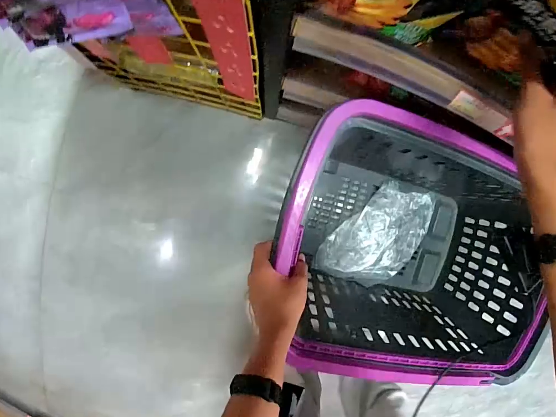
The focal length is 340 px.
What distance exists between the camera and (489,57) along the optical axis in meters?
0.28

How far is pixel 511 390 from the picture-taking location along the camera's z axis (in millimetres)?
1060

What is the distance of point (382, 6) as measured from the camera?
0.25 m

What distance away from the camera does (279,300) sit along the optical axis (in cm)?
44.3

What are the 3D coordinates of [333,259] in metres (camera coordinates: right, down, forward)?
(0.150, 0.139, 0.912)

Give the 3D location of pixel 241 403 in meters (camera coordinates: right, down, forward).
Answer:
(-0.046, 0.213, 0.332)

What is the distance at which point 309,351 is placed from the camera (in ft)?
1.66

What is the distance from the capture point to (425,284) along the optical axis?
3.063ft

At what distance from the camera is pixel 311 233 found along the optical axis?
2.990 feet

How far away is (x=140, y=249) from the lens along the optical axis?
3.194 ft

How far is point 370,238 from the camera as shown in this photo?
906 millimetres

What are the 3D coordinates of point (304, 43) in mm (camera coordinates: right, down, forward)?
(24, -182, 341)
